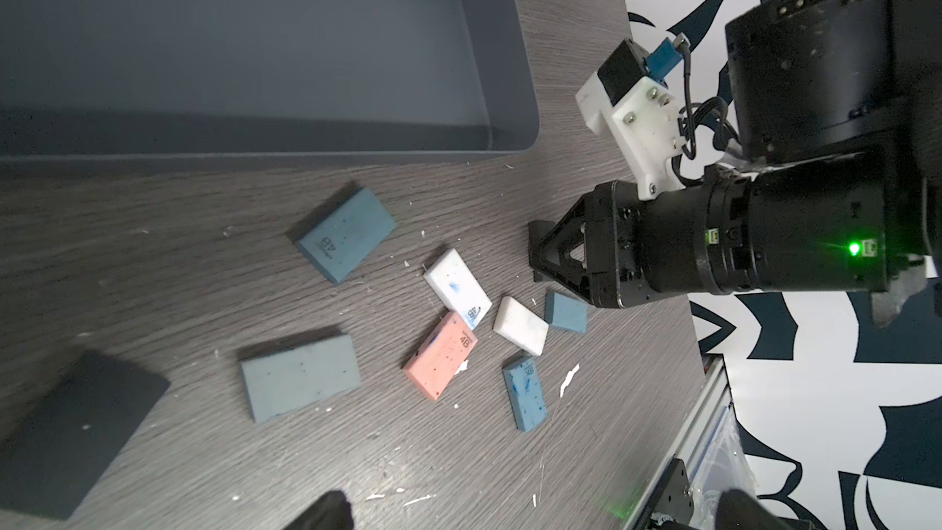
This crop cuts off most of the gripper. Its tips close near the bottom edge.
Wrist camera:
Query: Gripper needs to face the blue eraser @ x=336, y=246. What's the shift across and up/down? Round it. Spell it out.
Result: Left by nine centimetres, up by three centimetres.
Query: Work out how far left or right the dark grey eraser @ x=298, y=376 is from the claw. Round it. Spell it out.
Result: Left by ten centimetres.
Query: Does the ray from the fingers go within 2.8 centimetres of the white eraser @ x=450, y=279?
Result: No.
